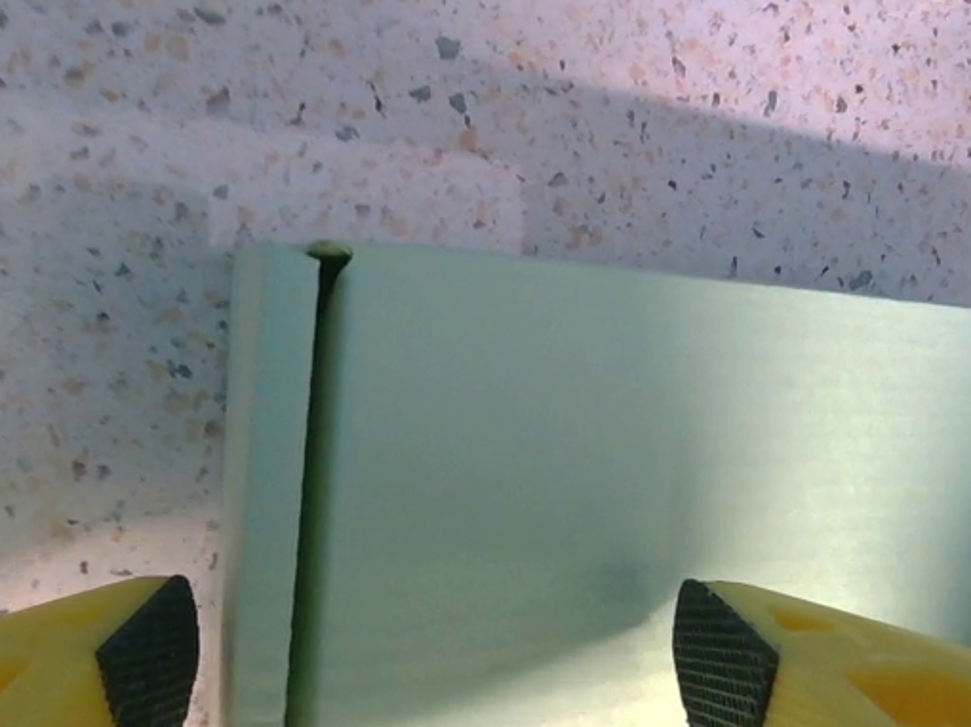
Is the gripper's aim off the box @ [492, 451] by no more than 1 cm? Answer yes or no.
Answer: No
